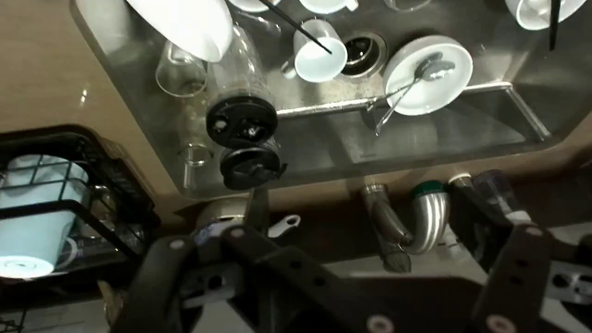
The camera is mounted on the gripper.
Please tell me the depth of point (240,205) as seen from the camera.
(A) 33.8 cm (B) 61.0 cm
B
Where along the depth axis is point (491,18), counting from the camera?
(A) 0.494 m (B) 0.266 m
A
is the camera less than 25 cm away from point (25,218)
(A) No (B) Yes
A
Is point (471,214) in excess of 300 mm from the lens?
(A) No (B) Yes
A
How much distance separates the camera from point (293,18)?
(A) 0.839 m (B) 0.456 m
B
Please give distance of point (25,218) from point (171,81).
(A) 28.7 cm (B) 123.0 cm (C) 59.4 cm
A
